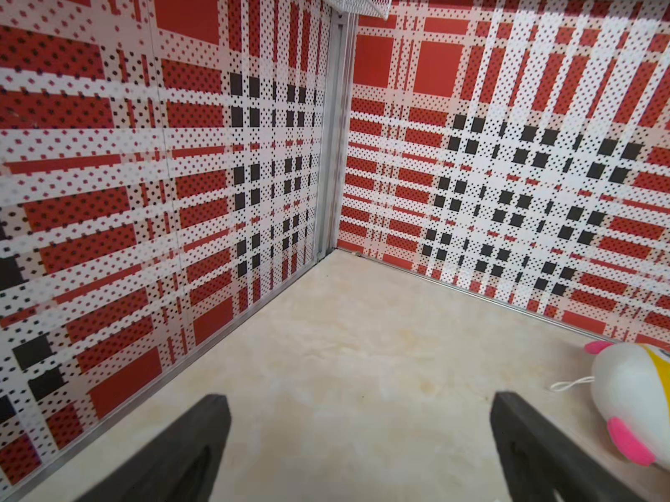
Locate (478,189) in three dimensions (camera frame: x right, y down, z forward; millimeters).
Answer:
(265, -105, 496)

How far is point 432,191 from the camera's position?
533 mm

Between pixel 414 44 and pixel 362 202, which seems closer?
pixel 414 44

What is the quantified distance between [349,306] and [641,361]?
13.68 inches

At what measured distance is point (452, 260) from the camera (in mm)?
566

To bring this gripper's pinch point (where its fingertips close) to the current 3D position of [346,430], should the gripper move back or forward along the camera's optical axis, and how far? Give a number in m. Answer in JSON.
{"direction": "forward", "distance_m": 0.183}

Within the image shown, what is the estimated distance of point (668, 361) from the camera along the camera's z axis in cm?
26.5

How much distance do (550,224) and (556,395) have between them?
10.70 inches

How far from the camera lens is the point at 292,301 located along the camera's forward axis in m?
0.45

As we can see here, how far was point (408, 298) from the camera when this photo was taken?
19.01 inches

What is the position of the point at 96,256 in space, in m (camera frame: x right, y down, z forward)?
(-0.207, 0.004, 0.266)

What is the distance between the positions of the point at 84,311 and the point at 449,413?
0.37 metres

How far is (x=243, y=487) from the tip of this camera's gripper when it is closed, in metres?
0.20

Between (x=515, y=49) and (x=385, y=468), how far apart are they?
53.8cm

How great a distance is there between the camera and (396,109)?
19.92 inches

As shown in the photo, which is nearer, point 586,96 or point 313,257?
point 586,96

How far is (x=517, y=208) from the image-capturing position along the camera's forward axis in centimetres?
47.8

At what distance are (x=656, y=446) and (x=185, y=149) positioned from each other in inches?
21.26

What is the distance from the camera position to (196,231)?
0.36 meters

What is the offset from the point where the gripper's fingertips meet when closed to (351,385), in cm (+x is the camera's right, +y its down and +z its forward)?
(1.3, 9.4, 22.8)

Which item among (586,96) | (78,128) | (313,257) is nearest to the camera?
(78,128)

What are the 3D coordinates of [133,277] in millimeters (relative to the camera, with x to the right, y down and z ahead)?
(-201, 25, 303)

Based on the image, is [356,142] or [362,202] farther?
[362,202]

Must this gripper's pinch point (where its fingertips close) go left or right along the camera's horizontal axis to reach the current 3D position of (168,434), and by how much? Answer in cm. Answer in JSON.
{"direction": "left", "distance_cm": 5.1}

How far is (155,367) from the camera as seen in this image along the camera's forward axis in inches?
14.13

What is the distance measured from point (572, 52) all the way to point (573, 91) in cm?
4.9

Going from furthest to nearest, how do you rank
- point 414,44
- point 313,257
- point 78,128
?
point 313,257
point 414,44
point 78,128
